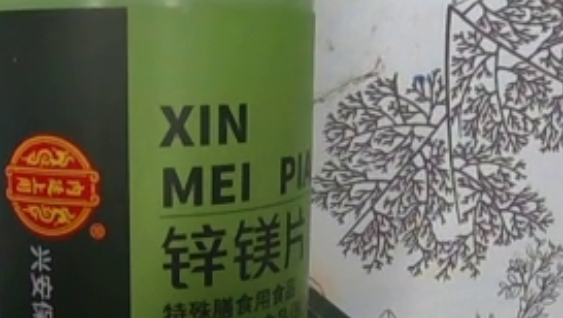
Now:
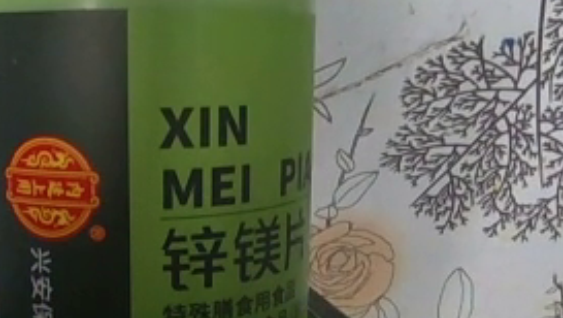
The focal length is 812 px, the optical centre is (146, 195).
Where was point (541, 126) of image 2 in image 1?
[454, 162]
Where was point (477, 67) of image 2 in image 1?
[393, 102]
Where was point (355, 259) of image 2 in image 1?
hidden
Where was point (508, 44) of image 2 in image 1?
[419, 81]
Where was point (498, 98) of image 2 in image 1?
[413, 133]
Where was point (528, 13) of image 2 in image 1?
[435, 51]
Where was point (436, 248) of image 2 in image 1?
[364, 289]
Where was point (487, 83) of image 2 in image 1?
[403, 119]
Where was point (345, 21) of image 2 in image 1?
hidden
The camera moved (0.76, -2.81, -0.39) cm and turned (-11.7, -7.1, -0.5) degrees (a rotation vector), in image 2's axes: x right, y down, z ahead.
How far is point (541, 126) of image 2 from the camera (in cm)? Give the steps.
Same point in image 1: (454, 162)
Lens distortion: small
With the camera's turn undone = (454, 162) rotated by (11.7, 7.1, 0.5) degrees = (589, -12)
Disparity in y = -12 - 126 = -138 px
Pixels from centre = -12 - 195 = -207 px
Depth = (focal length × move down - pixels from centre × move ahead) / disparity = (812 × (-2.81) - (-207) × (-0.39)) / (-138) = (-2281.72 - 80.73) / (-138) = -2362.45 / (-138) = 17.1 cm
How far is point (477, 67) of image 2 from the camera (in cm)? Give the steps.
Same point in image 1: (393, 102)
Lens distortion: small
With the camera's turn undone = (393, 102) rotated by (11.7, 7.1, 0.5) degrees = (525, -79)
Disparity in y = -79 - 67 = -146 px
Pixels from centre = -79 - 195 = -274 px
Depth = (focal length × move down - pixels from centre × move ahead) / disparity = (812 × (-2.81) - (-274) × (-0.39)) / (-146) = (-2281.72 - 106.86) / (-146) = -2388.58 / (-146) = 16.4 cm
